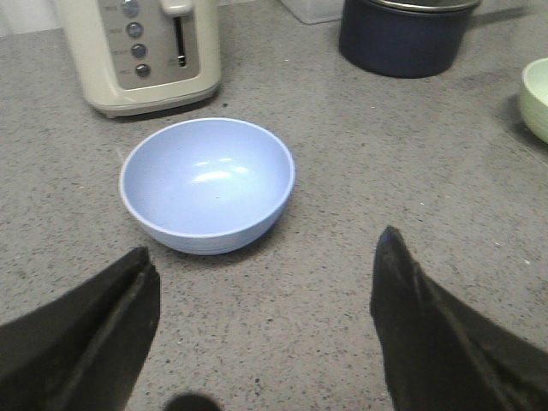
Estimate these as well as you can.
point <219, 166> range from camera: 386 mm.
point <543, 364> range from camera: 67 mm.
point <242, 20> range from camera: 640 mm.
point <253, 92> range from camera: 505 mm.
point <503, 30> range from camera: 632 mm.
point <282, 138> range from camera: 445 mm.
